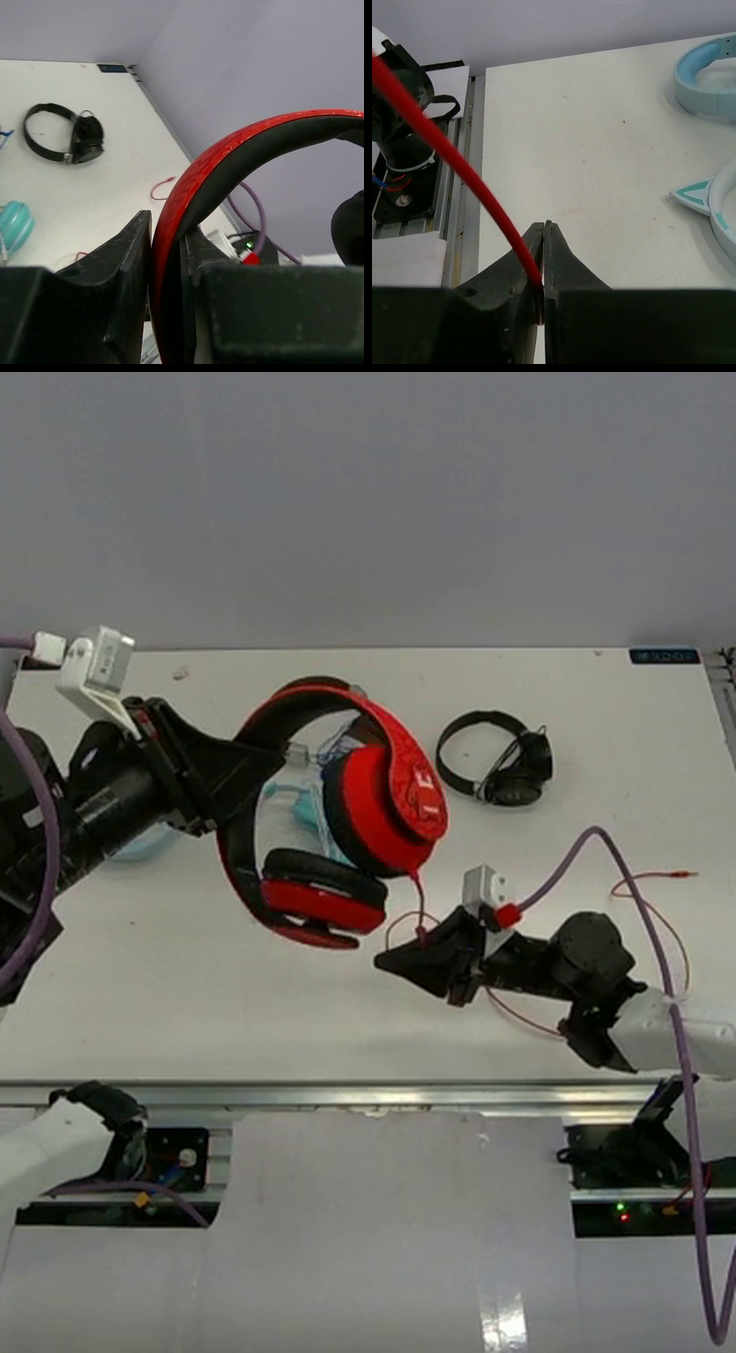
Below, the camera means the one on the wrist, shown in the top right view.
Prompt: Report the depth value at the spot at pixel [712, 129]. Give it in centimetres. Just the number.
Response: 46.6

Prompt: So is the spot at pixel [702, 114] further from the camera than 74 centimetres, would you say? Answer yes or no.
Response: no

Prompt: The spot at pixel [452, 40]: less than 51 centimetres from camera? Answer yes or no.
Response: no

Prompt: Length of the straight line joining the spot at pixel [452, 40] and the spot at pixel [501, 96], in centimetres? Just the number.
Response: 17.9

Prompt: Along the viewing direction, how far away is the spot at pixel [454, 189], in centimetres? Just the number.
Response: 44.9

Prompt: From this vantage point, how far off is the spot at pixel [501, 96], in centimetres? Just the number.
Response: 59.2

